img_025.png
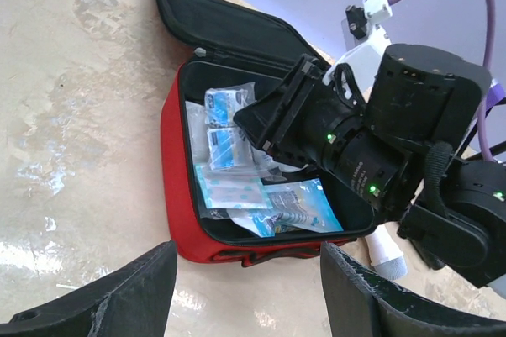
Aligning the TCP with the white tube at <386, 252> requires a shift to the right.
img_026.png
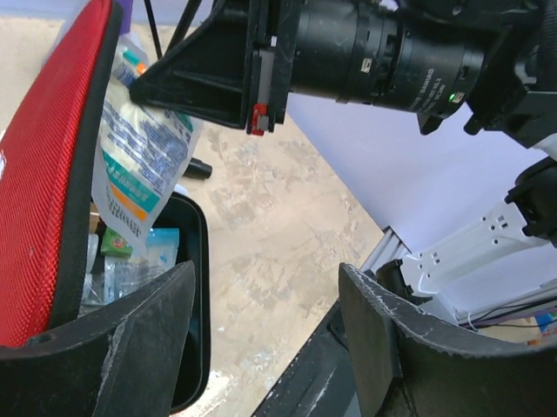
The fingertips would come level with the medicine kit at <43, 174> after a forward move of 1.6 cm.
